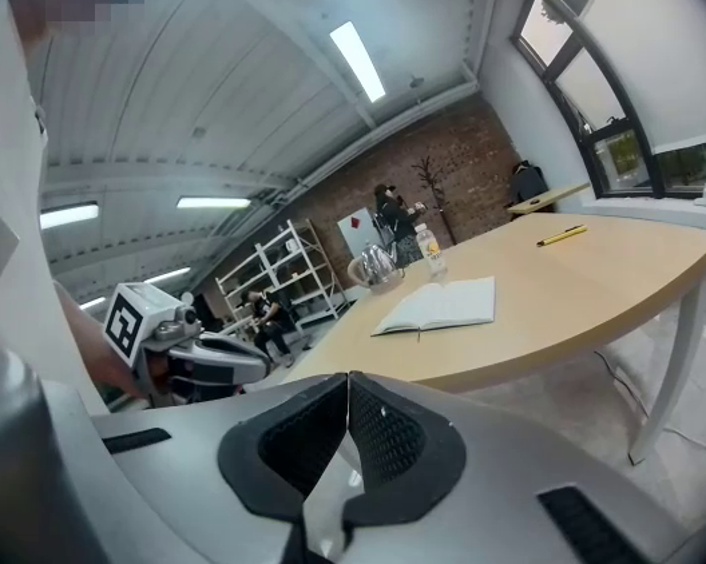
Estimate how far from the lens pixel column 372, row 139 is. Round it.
approx. 2.8 m
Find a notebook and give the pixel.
column 440, row 308
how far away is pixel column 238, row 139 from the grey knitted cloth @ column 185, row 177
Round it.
not in this picture
